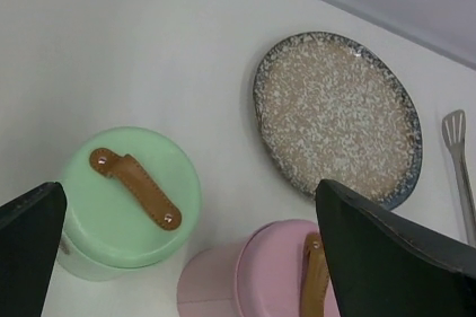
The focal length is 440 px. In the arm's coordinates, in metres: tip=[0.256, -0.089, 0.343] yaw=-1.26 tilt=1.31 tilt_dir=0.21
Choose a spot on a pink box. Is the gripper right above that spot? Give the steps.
Pink box: pixel (239, 288)
Going straight down, the gripper lands at: (97, 265)
Gap right in the image ≈ 0.107 m
Gap up in the image ≈ -0.011 m
Image right, in the arm's axes = (cos(yaw), sin(yaw)) = (cos(-1.26), sin(-1.26)) = (0.306, -0.952)
Image up, in the arm's axes = (-sin(yaw), cos(yaw)) = (0.952, 0.306)
Move = gap right × image right + gap up × image up = 0.107 × (0.306, -0.952) + (-0.011) × (0.952, 0.306) = (0.022, -0.105) m
Target = tip + move = (0.256, -0.089) + (0.022, -0.105) = (0.278, -0.194) m
Length of the move = √(0.022² + (-0.105)²) = 0.107 m
Lined up (within 0.02 m)? 0.107 ≥ 0.02, so no
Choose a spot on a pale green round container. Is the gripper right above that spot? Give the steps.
Pale green round container: pixel (111, 239)
Going straight down, the gripper lands at: (97, 265)
Gap right in the image ≈ 0.006 m
Gap up in the image ≈ 0.017 m
Image right, in the arm's axes = (cos(yaw), sin(yaw)) = (cos(-1.26), sin(-1.26)) = (0.306, -0.952)
Image up, in the arm's axes = (-sin(yaw), cos(yaw)) = (0.952, 0.306)
Move = gap right × image right + gap up × image up = 0.006 × (0.306, -0.952) + 0.017 × (0.952, 0.306) = (0.018, -0.001) m
Target = tip + move = (0.256, -0.089) + (0.018, -0.001) = (0.274, -0.090) m
Length of the move = √(0.018² + (-0.001)²) = 0.018 m
Lined up (within 0.02 m)? 0.018 < 0.02, so yes
